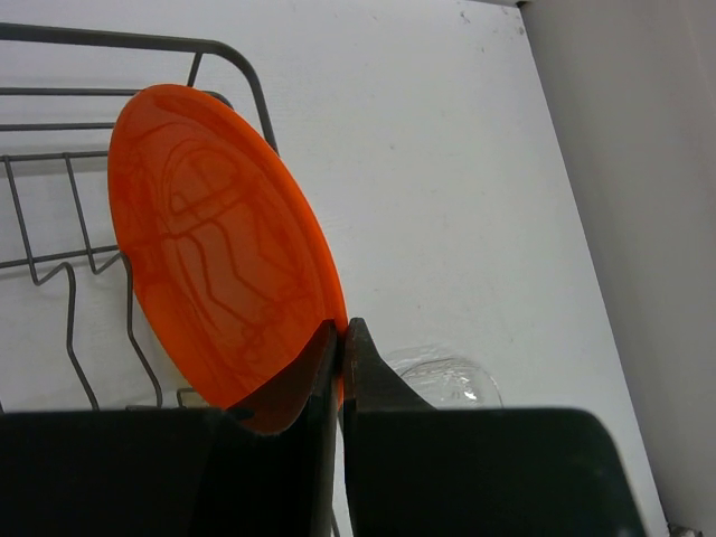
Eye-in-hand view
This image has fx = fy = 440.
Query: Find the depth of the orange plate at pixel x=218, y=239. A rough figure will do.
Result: I'd estimate 19 cm.
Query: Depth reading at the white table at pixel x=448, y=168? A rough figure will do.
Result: Somewhere near 45 cm.
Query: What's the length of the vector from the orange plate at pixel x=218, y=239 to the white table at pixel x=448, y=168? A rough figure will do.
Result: Around 32 cm, point to point.
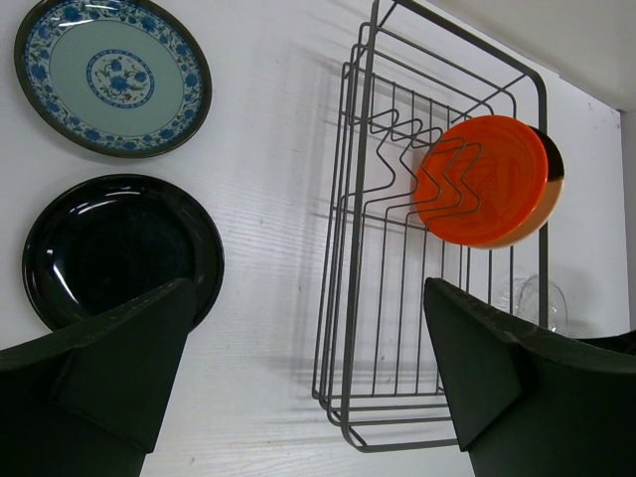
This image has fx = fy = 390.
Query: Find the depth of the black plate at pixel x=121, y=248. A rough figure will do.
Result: I'd estimate 33 cm.
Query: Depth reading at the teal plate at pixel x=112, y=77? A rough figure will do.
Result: Somewhere near 34 cm.
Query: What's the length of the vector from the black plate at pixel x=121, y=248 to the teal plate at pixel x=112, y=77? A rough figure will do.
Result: Around 15 cm, point to point.
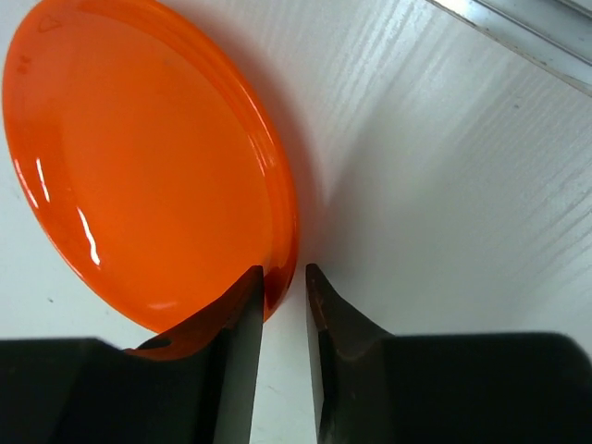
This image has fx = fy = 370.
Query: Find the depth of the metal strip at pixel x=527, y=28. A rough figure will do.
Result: I'd estimate 9 cm.
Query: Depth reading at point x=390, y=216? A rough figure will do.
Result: Somewhere near 13 cm.
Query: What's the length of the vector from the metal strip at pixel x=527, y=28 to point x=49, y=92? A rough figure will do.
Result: Around 18 cm, point to point.
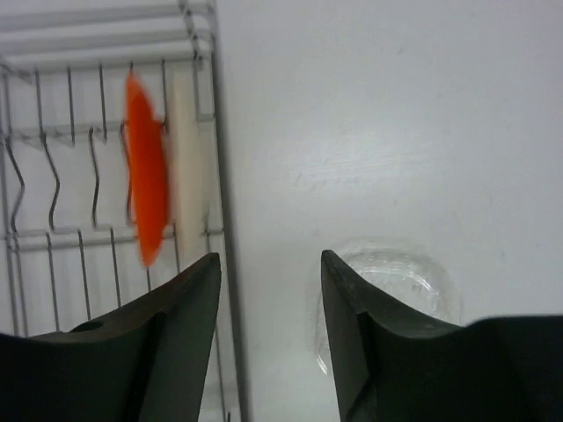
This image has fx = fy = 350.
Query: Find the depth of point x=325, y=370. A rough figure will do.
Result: I'd estimate 35 cm.
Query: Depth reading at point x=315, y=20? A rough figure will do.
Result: Somewhere near 34 cm.
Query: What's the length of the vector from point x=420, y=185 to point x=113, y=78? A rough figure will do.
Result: Around 32 cm, point to point.
